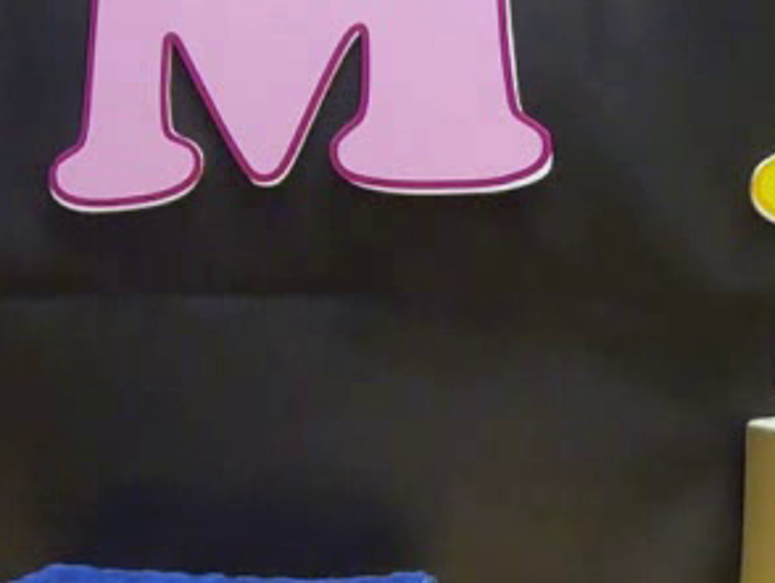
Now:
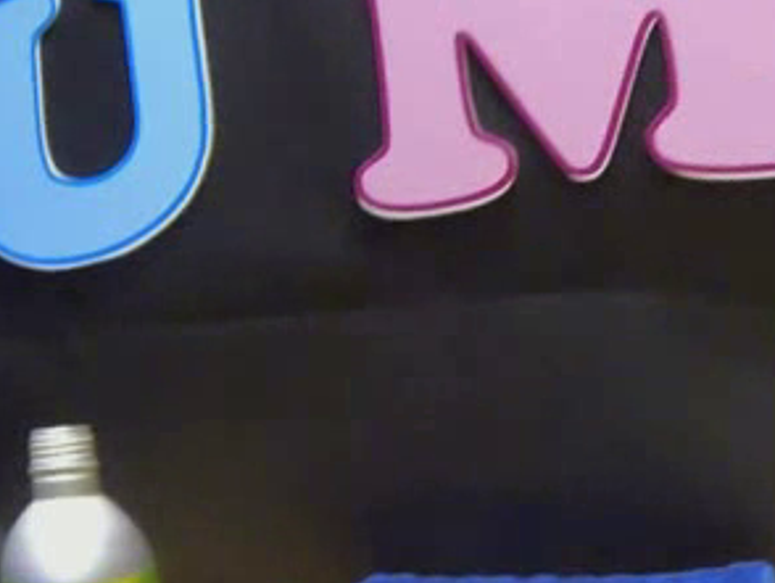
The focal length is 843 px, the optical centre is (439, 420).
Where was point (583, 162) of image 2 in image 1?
[266, 168]
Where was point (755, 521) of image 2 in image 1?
[414, 531]
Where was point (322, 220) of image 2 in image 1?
[23, 208]
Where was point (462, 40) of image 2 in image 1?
[171, 41]
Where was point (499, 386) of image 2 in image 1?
[166, 384]
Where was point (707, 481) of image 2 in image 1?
[366, 489]
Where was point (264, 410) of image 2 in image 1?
out of view
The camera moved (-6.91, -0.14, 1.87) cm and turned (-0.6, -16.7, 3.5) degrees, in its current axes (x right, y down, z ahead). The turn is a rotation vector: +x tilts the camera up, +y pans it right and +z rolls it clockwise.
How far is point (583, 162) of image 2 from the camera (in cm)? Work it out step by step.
Same point in image 1: (266, 168)
Lens distortion: too large to triangulate
Estimated depth ≈ 56.9 cm
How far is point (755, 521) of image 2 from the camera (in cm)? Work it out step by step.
Same point in image 1: (414, 531)
Lens distortion: too large to triangulate
Estimated depth ≈ 61.8 cm
